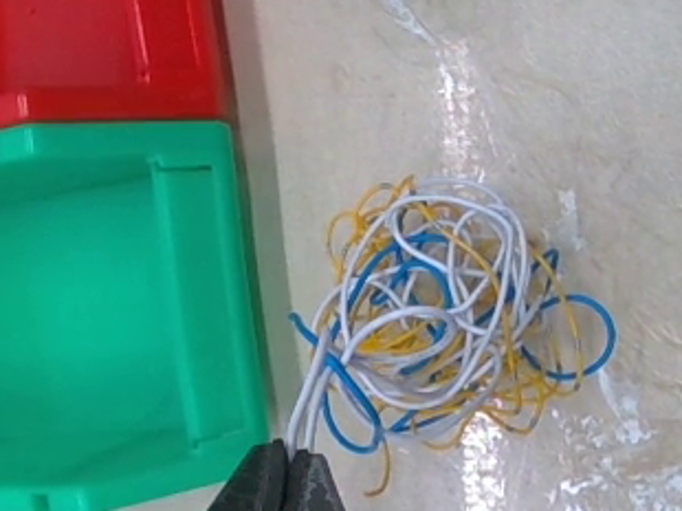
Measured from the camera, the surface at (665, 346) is 0.273 m away.
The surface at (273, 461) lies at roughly 0.137 m from the camera.
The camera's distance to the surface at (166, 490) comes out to 0.270 m.
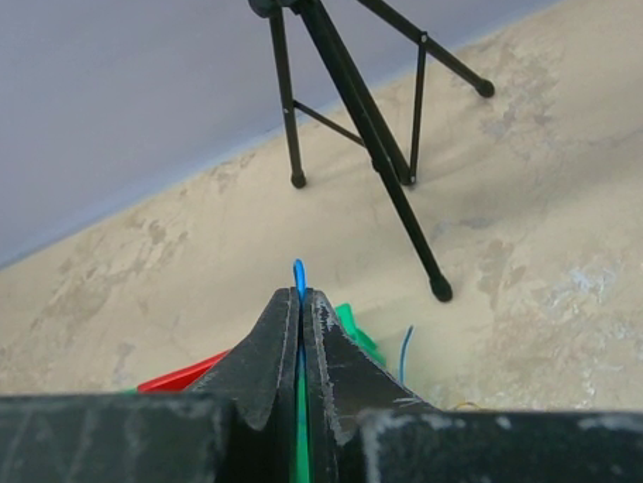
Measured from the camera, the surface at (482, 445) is 0.032 m away.
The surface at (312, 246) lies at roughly 0.656 m from the camera.
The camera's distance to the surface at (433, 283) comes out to 0.536 m.
